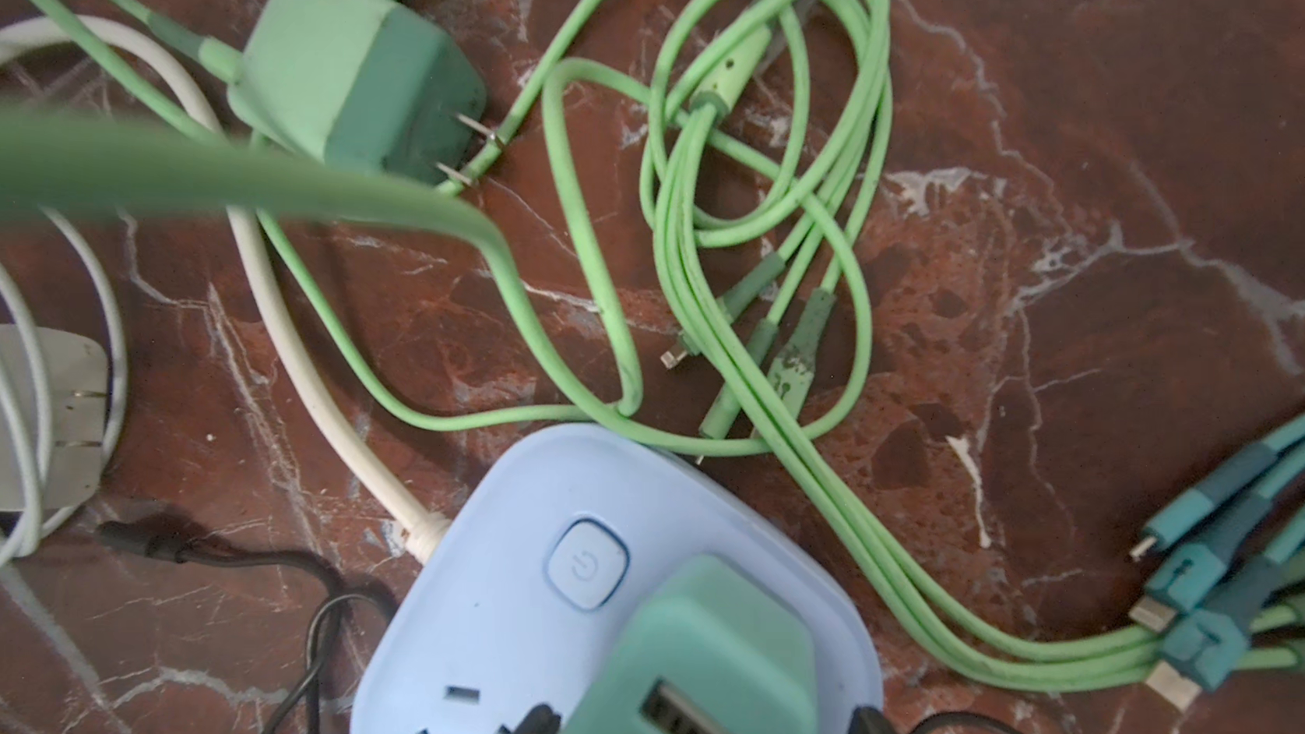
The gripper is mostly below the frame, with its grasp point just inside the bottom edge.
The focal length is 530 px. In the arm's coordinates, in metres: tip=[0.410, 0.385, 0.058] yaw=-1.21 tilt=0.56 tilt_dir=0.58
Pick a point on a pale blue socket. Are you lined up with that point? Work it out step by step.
Pale blue socket: at (503, 606)
Where the gripper would land: (691, 730)
Gap right in the image ≈ -0.042 m
Gap up in the image ≈ 0.017 m
Image right, in the arm's axes = (cos(yaw), sin(yaw)) = (cos(-1.21), sin(-1.21)) = (0.353, -0.936)
Image up, in the arm's axes = (-sin(yaw), cos(yaw)) = (0.936, 0.353)
Move = gap right × image right + gap up × image up = -0.042 × (0.353, -0.936) + 0.017 × (0.936, 0.353) = (0.001, 0.045) m
Goal = tip + move = (0.410, 0.385) + (0.001, 0.045) = (0.411, 0.430) m
Distance to move = √(0.001² + 0.045²) = 0.045 m
Lined up (within 0.02 m)? 0.045 ≥ 0.02, so no
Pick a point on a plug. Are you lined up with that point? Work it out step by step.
Plug: at (680, 711)
Where the gripper would land: (691, 730)
Gap right in the image ≈ 0.003 m
Gap up in the image ≈ 0.017 m
Image right, in the arm's axes = (cos(yaw), sin(yaw)) = (cos(-1.21), sin(-1.21)) = (0.353, -0.936)
Image up, in the arm's axes = (-sin(yaw), cos(yaw)) = (0.936, 0.353)
Move = gap right × image right + gap up × image up = 0.003 × (0.353, -0.936) + 0.017 × (0.936, 0.353) = (0.017, 0.003) m
Goal = tip + move = (0.410, 0.385) + (0.017, 0.003) = (0.427, 0.388) m
Distance to move = √(0.017² + 0.003²) = 0.017 m
Lined up (within 0.02 m)? 0.017 < 0.02, so yes
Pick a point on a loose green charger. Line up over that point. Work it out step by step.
Loose green charger: at (357, 80)
Where the gripper would land: (691, 730)
Gap right in the image ≈ -0.082 m
Gap up in the image ≈ 0.130 m
Image right, in the arm's axes = (cos(yaw), sin(yaw)) = (cos(-1.21), sin(-1.21)) = (0.353, -0.936)
Image up, in the arm's axes = (-sin(yaw), cos(yaw)) = (0.936, 0.353)
Move = gap right × image right + gap up × image up = -0.082 × (0.353, -0.936) + 0.130 × (0.936, 0.353) = (0.093, 0.123) m
Goal = tip + move = (0.410, 0.385) + (0.093, 0.123) = (0.503, 0.508) m
Distance to move = √(0.093² + 0.123²) = 0.154 m
Lined up before the move (within 0.02 m)? 0.154 ≥ 0.02, so no
